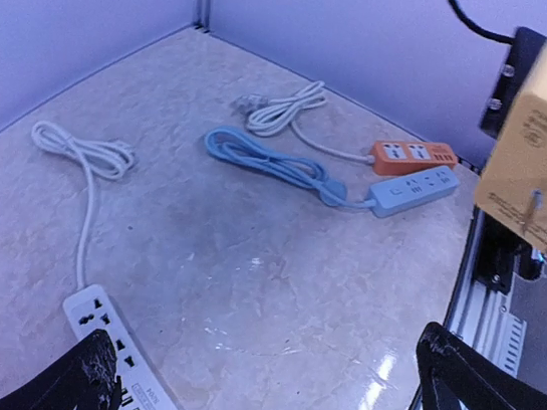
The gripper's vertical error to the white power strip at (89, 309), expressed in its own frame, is 19 centimeters down.
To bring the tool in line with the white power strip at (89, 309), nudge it left.
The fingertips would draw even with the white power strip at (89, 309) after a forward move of 18 centimeters.
